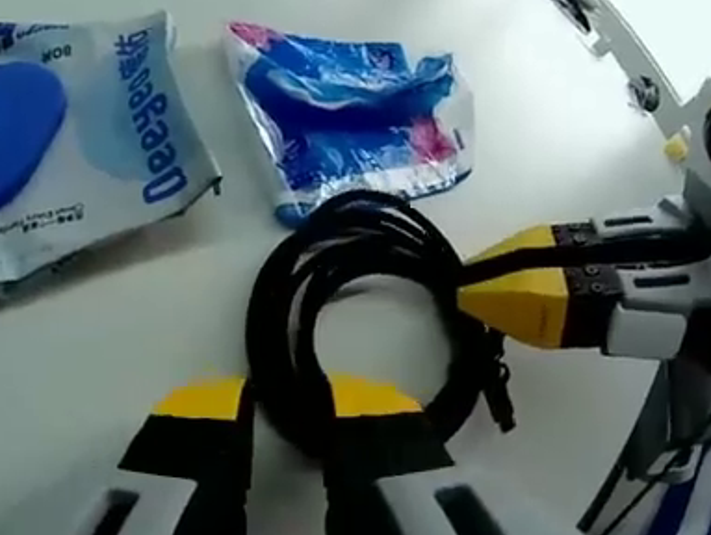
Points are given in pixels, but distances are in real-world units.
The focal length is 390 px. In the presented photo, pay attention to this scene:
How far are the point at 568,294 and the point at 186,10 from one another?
229 mm

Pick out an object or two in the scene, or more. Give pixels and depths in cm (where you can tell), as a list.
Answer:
- cable [355, 303]
- blue pack [351, 116]: 17.3 cm

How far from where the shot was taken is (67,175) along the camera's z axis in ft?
0.343

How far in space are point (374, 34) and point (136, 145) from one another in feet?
0.650

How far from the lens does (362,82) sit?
17.4 centimetres

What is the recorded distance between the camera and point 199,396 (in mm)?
91

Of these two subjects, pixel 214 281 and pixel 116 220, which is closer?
pixel 116 220

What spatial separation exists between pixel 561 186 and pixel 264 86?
27.8 cm

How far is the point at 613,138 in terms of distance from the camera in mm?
510

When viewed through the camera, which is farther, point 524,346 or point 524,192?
point 524,192

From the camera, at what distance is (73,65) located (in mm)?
113

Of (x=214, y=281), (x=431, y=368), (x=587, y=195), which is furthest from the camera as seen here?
(x=587, y=195)

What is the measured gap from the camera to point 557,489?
0.630 ft

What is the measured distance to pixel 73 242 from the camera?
0.097 m

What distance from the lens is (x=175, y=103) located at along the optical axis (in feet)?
0.370

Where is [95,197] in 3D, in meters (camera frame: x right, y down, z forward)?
(-0.084, -0.020, 0.106)

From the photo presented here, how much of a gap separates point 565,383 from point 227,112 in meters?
0.252

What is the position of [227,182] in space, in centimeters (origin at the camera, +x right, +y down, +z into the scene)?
(-5.1, -3.3, 14.7)
